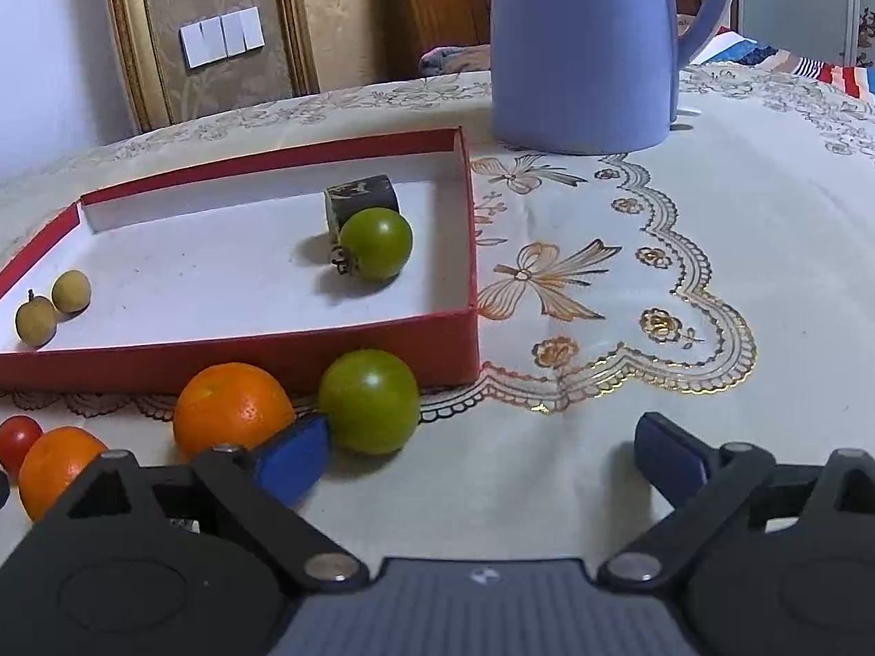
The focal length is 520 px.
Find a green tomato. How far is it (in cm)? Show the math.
Location: (368, 396)
Edges: (366, 453), (371, 349)
Size in pixels = sqrt((371 - 366)**2 + (453 - 349)**2) = 104 px
Actual size ~ 3.2 cm
Distance = focal length * actual size / size in pixels = 520 * 3.2 / 104 = 16.0 cm
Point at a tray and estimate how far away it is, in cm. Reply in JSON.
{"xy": [206, 264], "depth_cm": 27.0}
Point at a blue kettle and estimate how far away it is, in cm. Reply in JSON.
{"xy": [587, 52], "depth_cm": 32.9}
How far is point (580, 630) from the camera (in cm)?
4.6
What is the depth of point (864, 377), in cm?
16.4
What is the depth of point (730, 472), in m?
0.08
